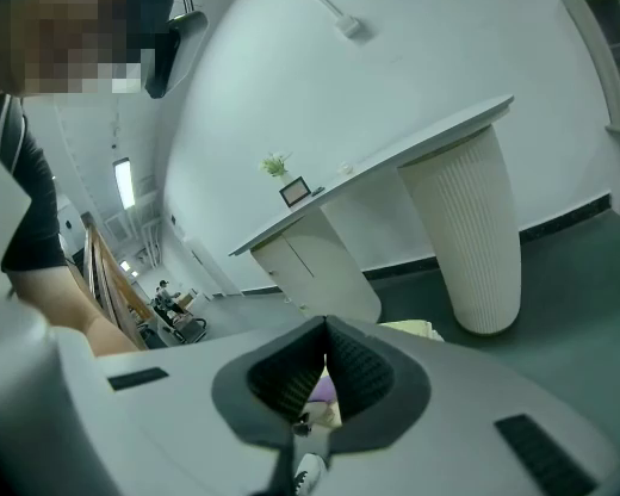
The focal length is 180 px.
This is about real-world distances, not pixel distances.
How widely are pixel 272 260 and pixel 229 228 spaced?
55.88 inches

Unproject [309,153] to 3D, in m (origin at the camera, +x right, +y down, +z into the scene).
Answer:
(-0.009, -0.535, 0.938)

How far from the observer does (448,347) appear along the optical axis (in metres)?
0.07

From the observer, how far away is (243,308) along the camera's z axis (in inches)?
96.07

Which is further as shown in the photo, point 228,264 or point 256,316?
point 228,264

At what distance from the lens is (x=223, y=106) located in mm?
1028

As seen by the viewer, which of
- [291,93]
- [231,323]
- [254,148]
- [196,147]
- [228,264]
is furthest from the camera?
[228,264]

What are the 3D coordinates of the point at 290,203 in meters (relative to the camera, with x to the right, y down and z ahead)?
(-0.108, -0.241, 0.954)

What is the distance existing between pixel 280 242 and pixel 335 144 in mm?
584

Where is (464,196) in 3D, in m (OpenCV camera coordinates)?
(0.338, -0.108, 0.304)

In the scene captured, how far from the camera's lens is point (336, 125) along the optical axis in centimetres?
77.1

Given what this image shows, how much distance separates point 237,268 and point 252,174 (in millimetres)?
1526

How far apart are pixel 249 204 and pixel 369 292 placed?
1.17 metres

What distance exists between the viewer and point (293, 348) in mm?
84

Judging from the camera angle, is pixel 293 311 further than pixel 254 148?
Yes

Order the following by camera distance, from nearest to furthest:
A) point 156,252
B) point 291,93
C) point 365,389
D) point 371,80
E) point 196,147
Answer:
point 365,389 < point 371,80 < point 291,93 < point 196,147 < point 156,252

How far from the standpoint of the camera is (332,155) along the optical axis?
881 millimetres

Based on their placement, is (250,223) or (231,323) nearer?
(250,223)

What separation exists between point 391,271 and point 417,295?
25.9cm

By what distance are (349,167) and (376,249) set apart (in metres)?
0.69

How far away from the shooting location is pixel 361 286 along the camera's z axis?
868 mm

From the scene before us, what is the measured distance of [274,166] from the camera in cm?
89.4

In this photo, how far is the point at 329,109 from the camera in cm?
73.4
